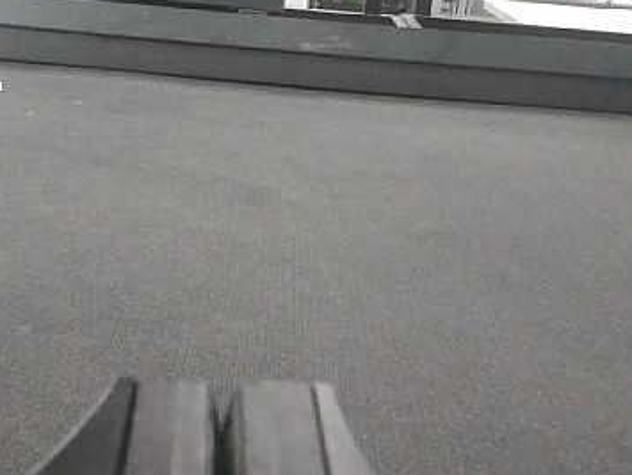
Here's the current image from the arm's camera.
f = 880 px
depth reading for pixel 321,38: 101.3 centimeters
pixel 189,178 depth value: 67.6 centimeters
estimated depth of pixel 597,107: 104.1 centimeters
